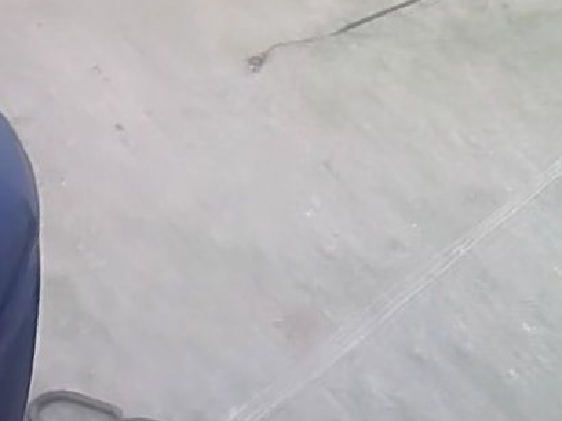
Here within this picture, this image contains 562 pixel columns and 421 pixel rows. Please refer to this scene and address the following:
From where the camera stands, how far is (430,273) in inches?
31.27

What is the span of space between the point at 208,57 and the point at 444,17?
296 mm

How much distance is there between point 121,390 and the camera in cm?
74.2

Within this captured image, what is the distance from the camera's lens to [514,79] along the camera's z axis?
929mm

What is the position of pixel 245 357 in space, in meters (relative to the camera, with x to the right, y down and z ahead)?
(-0.032, 0.134, 0.758)

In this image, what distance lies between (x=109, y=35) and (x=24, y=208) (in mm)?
764

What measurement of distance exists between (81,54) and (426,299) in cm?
55.9

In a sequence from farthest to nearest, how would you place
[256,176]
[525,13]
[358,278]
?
[525,13] > [256,176] > [358,278]

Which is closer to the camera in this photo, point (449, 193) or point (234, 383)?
point (234, 383)

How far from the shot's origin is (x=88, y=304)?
2.645 feet

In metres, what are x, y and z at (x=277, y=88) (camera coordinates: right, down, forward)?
(-0.004, -0.144, 0.975)

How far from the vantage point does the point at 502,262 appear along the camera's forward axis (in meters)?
0.793

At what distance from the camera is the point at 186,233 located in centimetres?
85.2

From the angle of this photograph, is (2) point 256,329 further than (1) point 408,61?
No

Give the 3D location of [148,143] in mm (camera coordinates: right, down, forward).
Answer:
(-150, -75, 941)

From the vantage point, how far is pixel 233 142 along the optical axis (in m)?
0.929

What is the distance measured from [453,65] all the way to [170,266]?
0.404 m

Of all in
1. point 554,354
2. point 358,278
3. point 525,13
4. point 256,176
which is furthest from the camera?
point 525,13

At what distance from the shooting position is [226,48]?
1044mm

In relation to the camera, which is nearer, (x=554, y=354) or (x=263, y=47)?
(x=554, y=354)

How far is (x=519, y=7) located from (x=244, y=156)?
1.321 feet

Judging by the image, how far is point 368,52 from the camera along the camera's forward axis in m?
0.993

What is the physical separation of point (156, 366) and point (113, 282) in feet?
0.357
